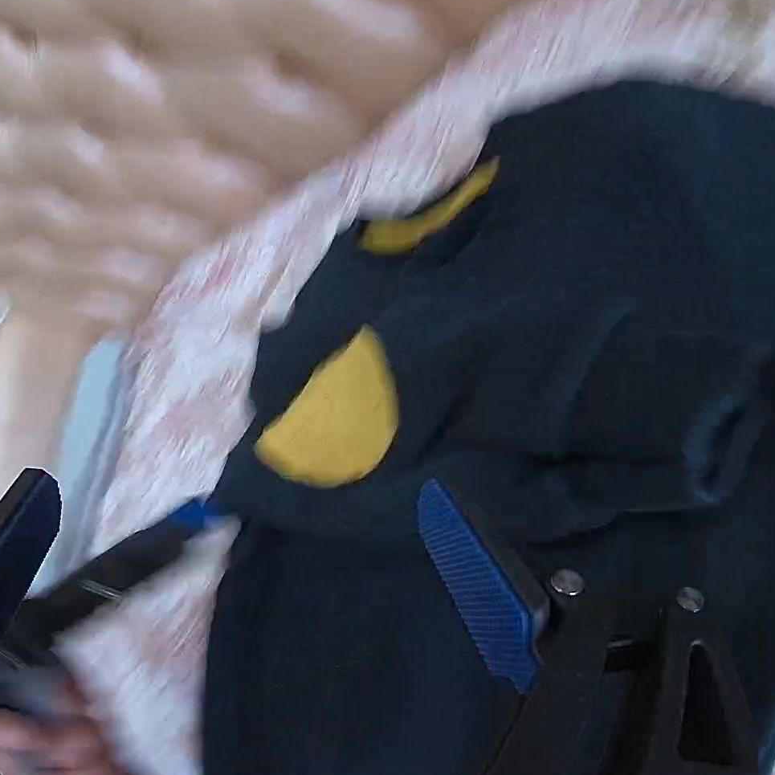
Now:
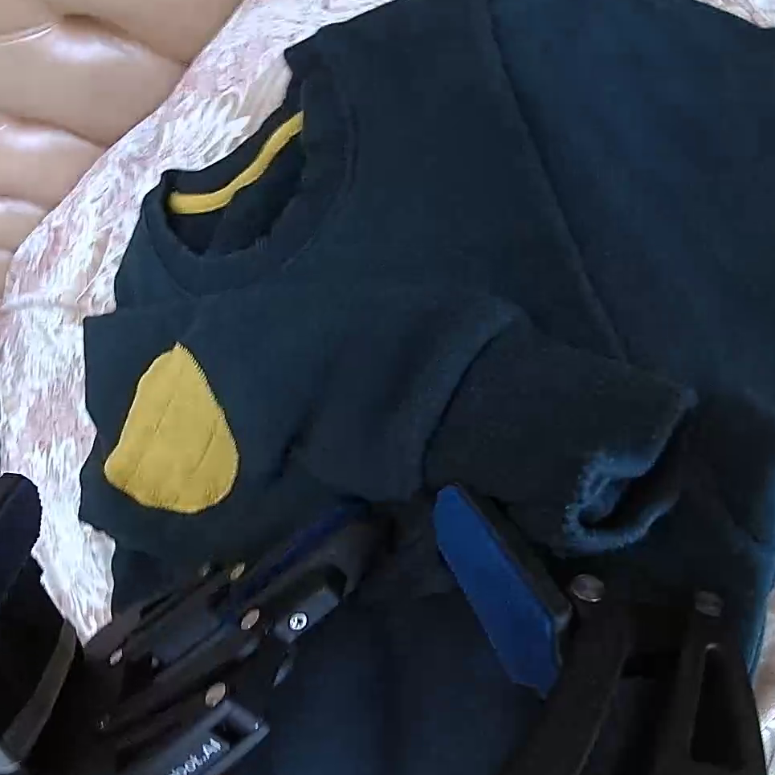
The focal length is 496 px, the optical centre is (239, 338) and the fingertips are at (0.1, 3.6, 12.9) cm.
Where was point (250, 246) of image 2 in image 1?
[432, 272]
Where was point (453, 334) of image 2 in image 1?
[594, 331]
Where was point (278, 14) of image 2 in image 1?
[466, 84]
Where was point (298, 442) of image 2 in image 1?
[449, 420]
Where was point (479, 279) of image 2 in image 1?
[619, 292]
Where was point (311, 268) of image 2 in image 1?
[479, 286]
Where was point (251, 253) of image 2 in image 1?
[432, 277]
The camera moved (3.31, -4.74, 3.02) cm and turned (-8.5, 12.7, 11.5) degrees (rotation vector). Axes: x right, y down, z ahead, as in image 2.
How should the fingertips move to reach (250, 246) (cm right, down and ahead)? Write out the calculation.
In image 1: (432, 272)
Lens distortion: too large to triangulate
Depth by eye ≈ 19.8 cm
Right of the camera = (x − centre x) × depth ÷ focal length = (250 − 239) × 19.8 ÷ 496 = 0.4 cm
Down from the camera = (y − centre y) × depth ÷ focal length = (246 − 338) × 19.8 ÷ 496 = -3.7 cm
From the fingertips = (right, down, depth) − fingertips = (0.4, -3.7, 19.8) − (0.1, 3.6, 12.9) = (0.3, -7.3, 6.9) cm
Would closing now pinch that exact spot? no
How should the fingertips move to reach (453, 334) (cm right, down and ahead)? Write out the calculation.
In image 1: (594, 331)
Lens distortion: too large to triangulate
Depth by eye ≈ 11.0 cm
Right of the camera ≈ 5.1 cm
Down from the camera ≈ -0.1 cm
From the fingertips = (right, down, depth) − fingertips = (5.1, -0.1, 11.0) − (0.1, 3.6, 12.9) = (5.0, -3.7, -1.9) cm
Would closing now pinch that exact spot? no
